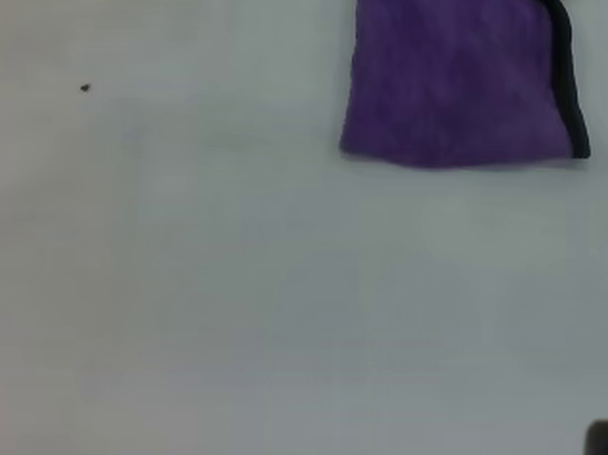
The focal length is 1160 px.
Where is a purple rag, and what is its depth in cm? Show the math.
Location: (463, 77)
Edge pixels: (355, 55), (571, 57)
Size in the image = sqrt((571 - 355)^2 + (57 - 55)^2) = 216 px
True size: about 10.6 cm
Depth = focal length * true size / size in the image = 1160 * 10.6 / 216 = 56.9 cm
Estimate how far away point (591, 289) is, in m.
0.514
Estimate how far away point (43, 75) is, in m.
0.572
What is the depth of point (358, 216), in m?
0.532
